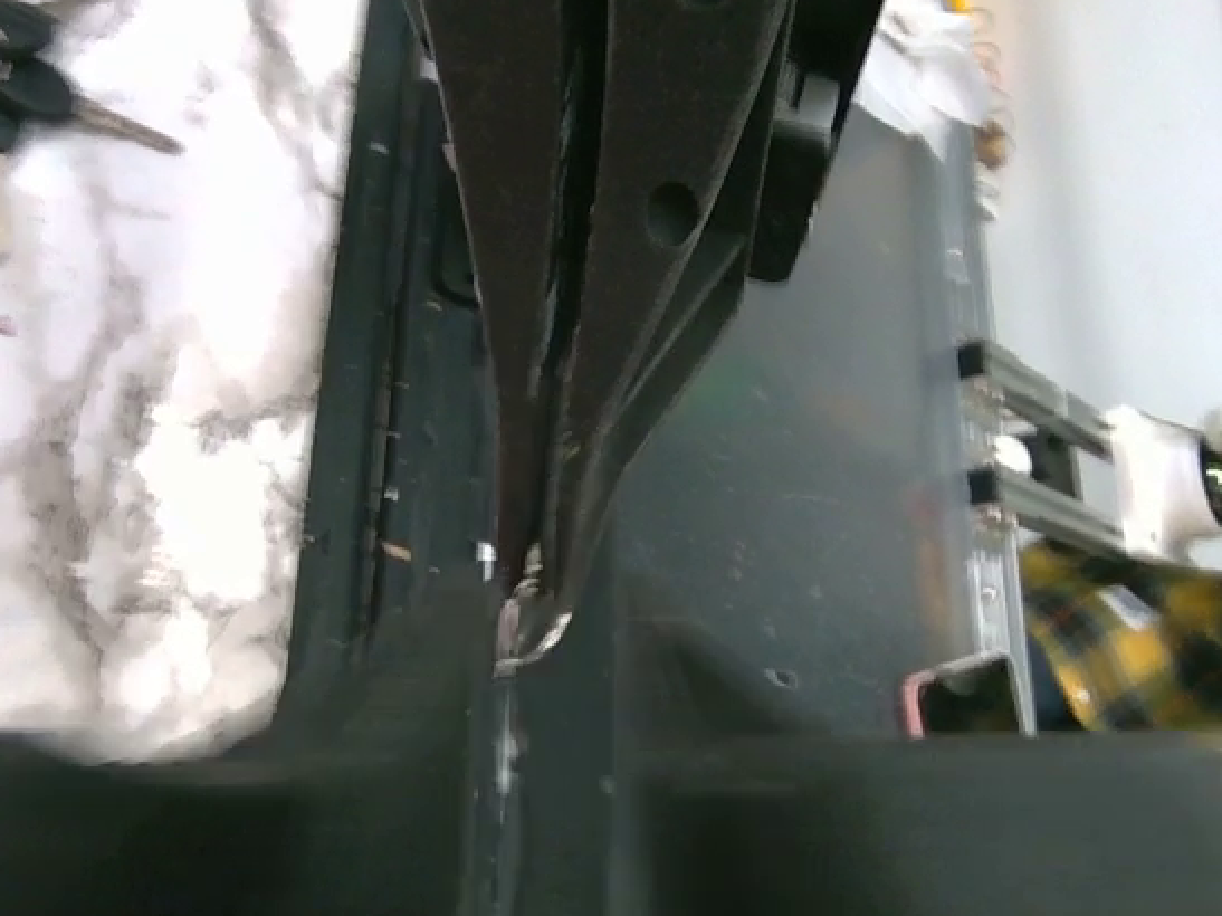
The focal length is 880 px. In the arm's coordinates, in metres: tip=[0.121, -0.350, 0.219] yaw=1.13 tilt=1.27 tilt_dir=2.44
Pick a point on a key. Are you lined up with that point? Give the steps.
Key: pixel (32, 88)
Going straight down, the gripper lands at: (188, 665)
Error right in the picture ≈ -0.079 m
Error up in the picture ≈ 0.185 m
Picture right, in the arm's axes = (cos(yaw), sin(yaw)) = (cos(1.13), sin(1.13)) = (0.427, 0.904)
Picture up, in the arm's axes = (-sin(yaw), cos(yaw)) = (-0.904, 0.427)
Move = error right * picture right + error up * picture up = -0.079 * (0.427, 0.904) + 0.185 * (-0.904, 0.427) = (-0.201, 0.008) m
Target = tip + move = (0.121, -0.350) + (-0.201, 0.008) = (-0.080, -0.342) m
Length of the move = sqrt((-0.201)^2 + 0.008^2) = 0.201 m
Lined up (within 0.02 m)? 0.201 >= 0.02, so no
